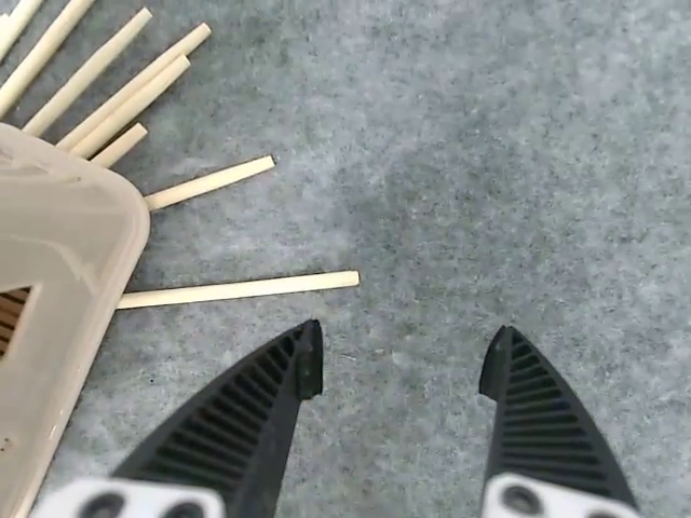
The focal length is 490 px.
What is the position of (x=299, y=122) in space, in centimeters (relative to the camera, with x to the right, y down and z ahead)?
(-1.5, -4.8, 17.8)

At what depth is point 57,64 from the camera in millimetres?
182

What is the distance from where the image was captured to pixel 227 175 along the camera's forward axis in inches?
6.99

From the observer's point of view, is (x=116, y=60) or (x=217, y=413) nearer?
(x=217, y=413)

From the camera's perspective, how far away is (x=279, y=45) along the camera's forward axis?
0.18 metres

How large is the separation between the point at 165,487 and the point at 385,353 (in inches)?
4.26

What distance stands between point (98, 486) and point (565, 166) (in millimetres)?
166

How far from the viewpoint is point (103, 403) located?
0.593 feet

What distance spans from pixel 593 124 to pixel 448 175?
0.05 m

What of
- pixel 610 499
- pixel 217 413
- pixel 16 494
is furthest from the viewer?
pixel 16 494

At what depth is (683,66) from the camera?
0.17m

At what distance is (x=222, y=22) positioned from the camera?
0.587 feet

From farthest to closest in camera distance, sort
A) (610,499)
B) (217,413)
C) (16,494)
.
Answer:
(16,494), (217,413), (610,499)

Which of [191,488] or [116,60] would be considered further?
[116,60]

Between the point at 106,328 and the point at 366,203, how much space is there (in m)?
0.10

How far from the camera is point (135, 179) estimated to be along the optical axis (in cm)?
18.0

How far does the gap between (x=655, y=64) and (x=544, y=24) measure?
41 mm

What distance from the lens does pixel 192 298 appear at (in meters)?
0.18

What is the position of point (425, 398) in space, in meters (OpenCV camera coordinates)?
(0.030, 0.052, 0.175)

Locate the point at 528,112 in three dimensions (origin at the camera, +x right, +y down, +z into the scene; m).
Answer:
(0.066, -0.050, 0.174)

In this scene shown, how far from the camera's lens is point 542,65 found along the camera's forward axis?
0.17 m

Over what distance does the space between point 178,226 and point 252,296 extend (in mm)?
37
